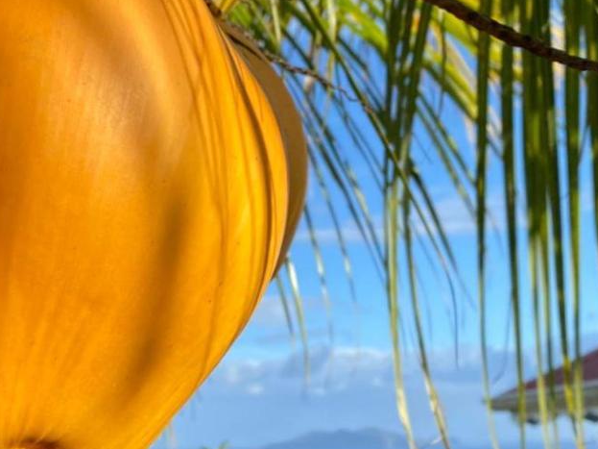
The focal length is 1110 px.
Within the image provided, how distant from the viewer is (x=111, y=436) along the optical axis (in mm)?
361

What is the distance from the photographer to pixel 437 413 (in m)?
0.87

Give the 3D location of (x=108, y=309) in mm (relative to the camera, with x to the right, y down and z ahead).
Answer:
(-59, 26, 337)

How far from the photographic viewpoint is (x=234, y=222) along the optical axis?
1.23 ft

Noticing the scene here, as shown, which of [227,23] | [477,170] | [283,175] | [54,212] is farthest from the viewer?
[477,170]

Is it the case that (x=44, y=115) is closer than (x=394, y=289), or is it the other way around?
(x=44, y=115)

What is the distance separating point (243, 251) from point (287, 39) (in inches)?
41.9

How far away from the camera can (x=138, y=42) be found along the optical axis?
360mm

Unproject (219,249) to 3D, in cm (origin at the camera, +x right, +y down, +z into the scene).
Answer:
(-3, 1, 37)

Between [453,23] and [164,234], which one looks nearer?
[164,234]

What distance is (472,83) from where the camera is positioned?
1580 mm

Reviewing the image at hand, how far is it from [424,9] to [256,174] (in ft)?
1.53

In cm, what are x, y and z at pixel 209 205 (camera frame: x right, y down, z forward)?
(-3, -1, 36)

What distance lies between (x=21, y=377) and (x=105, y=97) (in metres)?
0.09

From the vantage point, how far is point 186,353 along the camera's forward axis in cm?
37

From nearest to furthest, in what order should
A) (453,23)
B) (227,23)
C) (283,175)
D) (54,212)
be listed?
1. (54,212)
2. (283,175)
3. (227,23)
4. (453,23)

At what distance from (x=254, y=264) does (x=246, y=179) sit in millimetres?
30

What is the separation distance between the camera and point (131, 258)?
0.34 meters

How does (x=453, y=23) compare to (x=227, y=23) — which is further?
(x=453, y=23)

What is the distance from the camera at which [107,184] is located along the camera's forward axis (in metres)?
0.33

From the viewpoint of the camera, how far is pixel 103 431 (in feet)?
1.17

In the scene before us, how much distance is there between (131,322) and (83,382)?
0.08 ft

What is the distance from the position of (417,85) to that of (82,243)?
2.04 ft
